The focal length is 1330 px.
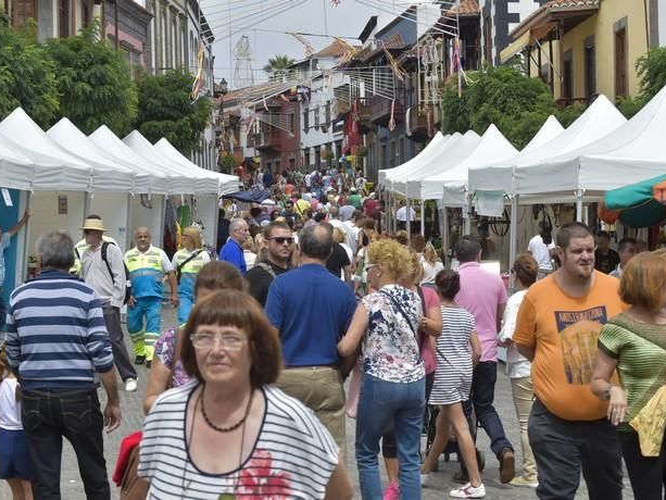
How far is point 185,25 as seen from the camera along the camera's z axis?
6102 centimetres

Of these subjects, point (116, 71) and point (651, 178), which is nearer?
point (651, 178)

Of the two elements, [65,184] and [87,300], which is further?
[65,184]

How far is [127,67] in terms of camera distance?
103ft

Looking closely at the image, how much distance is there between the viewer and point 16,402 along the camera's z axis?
6.73 meters

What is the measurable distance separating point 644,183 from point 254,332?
9.32 m

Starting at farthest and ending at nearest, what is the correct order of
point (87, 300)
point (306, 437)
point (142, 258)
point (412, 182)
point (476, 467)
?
1. point (412, 182)
2. point (142, 258)
3. point (476, 467)
4. point (87, 300)
5. point (306, 437)

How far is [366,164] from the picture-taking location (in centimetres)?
7292

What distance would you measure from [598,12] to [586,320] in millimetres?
25371

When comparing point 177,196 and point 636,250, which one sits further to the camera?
point 177,196

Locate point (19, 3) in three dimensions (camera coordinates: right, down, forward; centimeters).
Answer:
(-820, -643, 3472)

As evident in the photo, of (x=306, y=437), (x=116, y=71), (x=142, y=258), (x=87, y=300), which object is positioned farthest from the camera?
(x=116, y=71)

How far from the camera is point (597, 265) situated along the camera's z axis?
1451cm

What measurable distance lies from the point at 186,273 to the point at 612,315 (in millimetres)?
8024

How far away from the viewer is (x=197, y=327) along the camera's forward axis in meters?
3.55

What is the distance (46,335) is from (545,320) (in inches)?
96.1

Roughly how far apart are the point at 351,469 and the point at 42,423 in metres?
3.32

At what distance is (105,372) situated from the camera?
6615 millimetres

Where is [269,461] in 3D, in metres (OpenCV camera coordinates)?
(-0.16, 0.54, 3.41)

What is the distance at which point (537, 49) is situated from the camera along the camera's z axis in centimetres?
3569

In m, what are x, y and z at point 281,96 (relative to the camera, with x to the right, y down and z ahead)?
(-3.08, -9.27, 79.98)

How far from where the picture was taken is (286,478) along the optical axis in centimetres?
344

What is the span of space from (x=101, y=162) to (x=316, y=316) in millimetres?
15769
